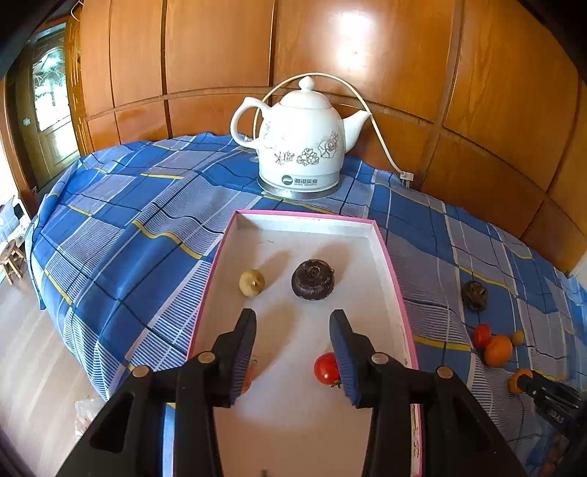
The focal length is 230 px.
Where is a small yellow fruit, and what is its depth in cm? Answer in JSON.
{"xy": [251, 283], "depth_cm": 21.7}
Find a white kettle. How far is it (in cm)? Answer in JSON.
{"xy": [303, 147], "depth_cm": 30.3}
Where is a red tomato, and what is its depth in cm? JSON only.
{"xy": [325, 369], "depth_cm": 16.1}
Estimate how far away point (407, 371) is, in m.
0.07
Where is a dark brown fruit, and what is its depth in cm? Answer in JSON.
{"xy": [312, 280], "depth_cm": 22.0}
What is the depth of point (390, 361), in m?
0.07
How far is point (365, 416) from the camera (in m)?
0.15
